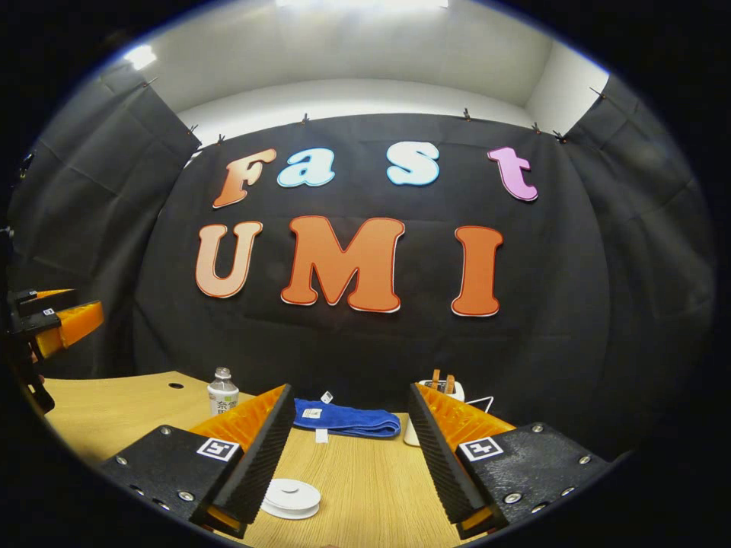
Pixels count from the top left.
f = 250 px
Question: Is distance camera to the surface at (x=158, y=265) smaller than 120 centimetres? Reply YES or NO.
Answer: YES

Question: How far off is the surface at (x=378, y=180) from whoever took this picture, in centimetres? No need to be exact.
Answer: 80

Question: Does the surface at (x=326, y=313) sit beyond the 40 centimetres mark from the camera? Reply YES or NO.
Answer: YES

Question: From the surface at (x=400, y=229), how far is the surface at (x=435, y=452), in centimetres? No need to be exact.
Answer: 70

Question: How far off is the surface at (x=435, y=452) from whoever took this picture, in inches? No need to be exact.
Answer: 3

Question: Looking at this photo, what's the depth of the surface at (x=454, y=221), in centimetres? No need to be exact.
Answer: 71

